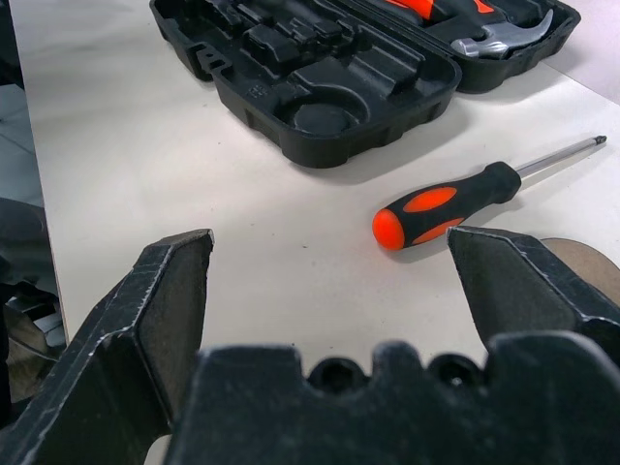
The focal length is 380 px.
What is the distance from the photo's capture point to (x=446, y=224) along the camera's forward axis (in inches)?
7.47

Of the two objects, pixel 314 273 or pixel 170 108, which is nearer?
pixel 314 273

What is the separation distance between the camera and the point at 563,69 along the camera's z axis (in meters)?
0.31

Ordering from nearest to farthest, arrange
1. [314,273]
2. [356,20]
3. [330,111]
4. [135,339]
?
[135,339], [314,273], [330,111], [356,20]

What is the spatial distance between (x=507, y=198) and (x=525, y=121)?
0.294ft

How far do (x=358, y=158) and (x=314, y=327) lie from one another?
0.12 metres

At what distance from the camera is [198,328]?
84mm

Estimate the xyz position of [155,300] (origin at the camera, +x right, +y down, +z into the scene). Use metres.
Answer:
(-0.025, 0.012, 0.064)

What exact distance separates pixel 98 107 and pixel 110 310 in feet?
0.84

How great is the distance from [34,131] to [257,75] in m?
0.15

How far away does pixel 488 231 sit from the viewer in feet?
0.28

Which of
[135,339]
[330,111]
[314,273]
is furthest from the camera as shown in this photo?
[330,111]

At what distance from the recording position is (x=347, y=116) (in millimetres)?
238

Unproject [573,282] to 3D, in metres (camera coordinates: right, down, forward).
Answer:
(0.045, 0.009, 0.064)

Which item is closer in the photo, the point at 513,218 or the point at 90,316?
the point at 90,316

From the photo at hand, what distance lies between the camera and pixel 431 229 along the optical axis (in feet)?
0.61

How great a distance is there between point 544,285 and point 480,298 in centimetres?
2.4

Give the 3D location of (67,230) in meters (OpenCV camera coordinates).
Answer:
(-0.126, 0.001, 0.202)

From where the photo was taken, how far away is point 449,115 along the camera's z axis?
0.879 feet

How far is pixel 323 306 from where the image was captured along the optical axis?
178mm

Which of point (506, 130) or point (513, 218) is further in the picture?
point (506, 130)

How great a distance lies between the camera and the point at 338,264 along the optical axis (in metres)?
0.19

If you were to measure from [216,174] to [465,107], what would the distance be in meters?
0.18
